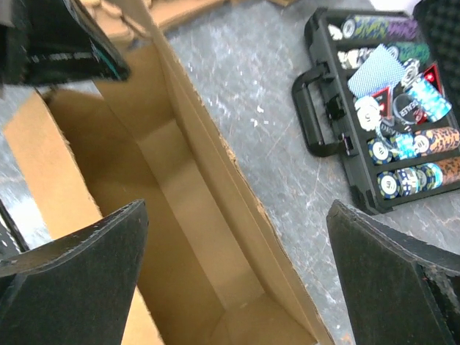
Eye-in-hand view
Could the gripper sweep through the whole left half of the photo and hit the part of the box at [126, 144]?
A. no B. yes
B.
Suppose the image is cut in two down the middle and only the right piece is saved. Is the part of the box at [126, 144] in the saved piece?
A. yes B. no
B.
